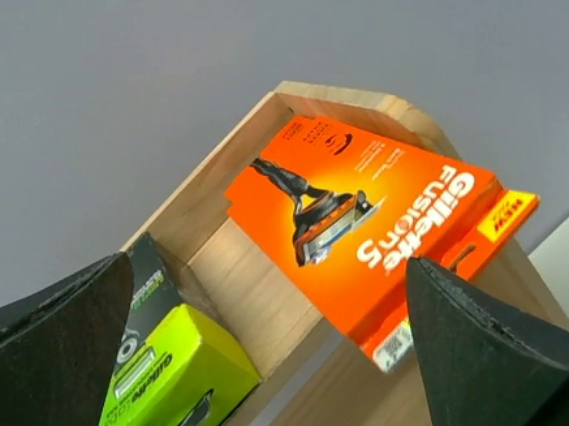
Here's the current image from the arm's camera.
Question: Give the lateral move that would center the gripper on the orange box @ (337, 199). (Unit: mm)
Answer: right: 32

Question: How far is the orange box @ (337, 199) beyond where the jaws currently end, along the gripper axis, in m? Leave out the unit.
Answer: 0.109

